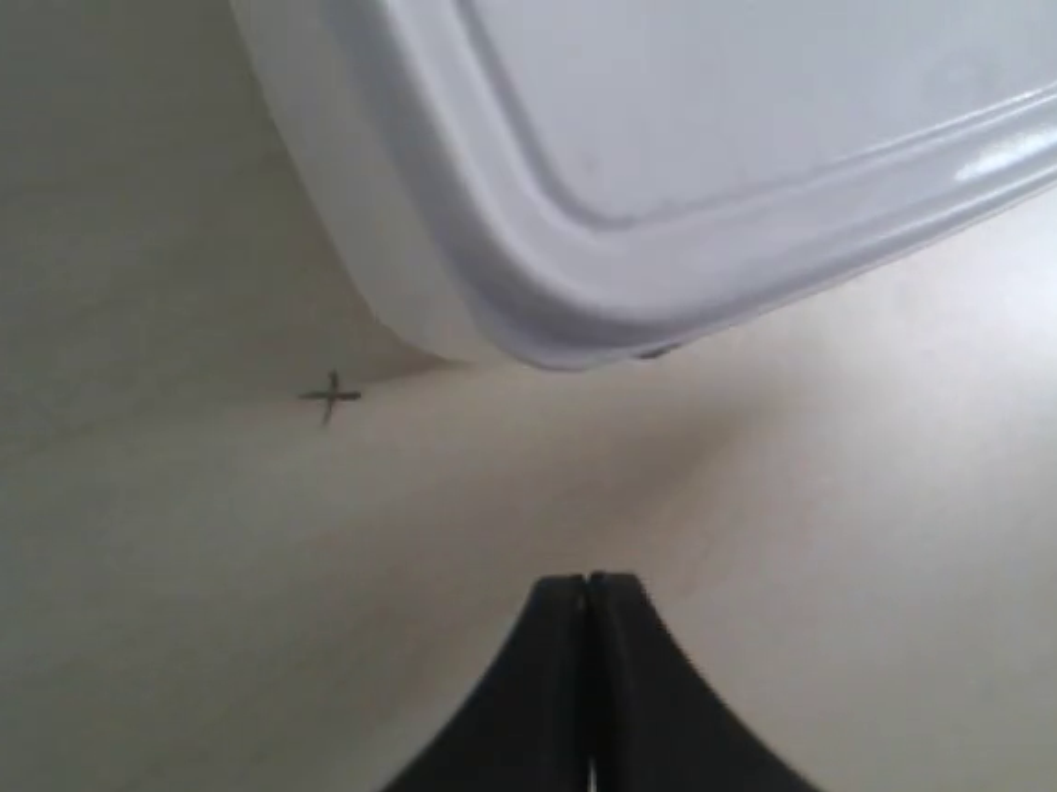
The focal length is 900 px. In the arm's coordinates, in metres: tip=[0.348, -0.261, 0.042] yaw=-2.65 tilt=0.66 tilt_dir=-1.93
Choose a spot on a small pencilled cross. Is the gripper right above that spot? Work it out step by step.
Small pencilled cross: at (330, 393)
Going straight down, the gripper lands at: (433, 587)
Error right in the image ≈ -0.018 m
Error up in the image ≈ 0.036 m
Image right, in the arm's axes = (cos(yaw), sin(yaw)) = (cos(-2.65), sin(-2.65)) = (-0.882, -0.472)
Image up, in the arm's axes = (-sin(yaw), cos(yaw)) = (0.472, -0.882)
Move = error right * image right + error up * image up = -0.018 * (-0.882, -0.472) + 0.036 * (0.472, -0.882) = (0.033, -0.023) m
New position = tip + move = (0.348, -0.261) + (0.033, -0.023) = (0.381, -0.284) m
Distance to move = sqrt(0.033^2 + (-0.023)^2) = 0.040 m
Lined up (within 0.02 m)? 0.040 >= 0.02, so no
